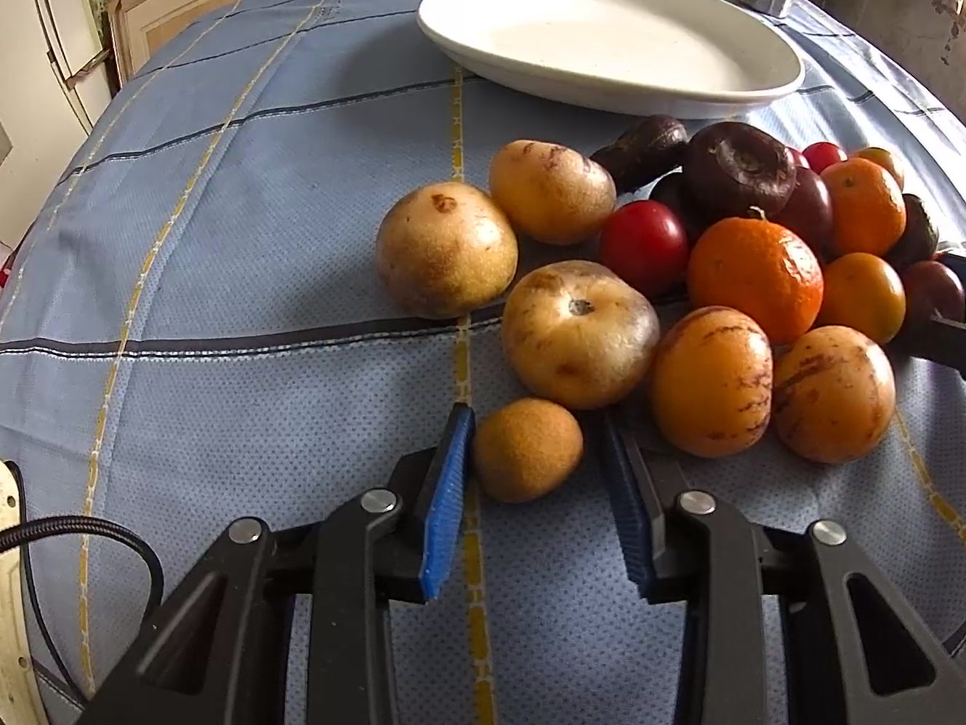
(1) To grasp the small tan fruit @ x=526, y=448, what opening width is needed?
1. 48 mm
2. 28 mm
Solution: 2.
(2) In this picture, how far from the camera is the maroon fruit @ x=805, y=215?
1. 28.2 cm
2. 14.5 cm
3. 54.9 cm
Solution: 2.
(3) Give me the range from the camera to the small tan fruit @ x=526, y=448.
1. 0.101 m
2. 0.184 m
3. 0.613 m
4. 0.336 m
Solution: 1.
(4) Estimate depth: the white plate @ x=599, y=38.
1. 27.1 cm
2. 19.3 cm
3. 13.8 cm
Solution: 1.
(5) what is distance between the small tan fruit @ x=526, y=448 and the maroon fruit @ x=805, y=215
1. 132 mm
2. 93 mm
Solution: 1.
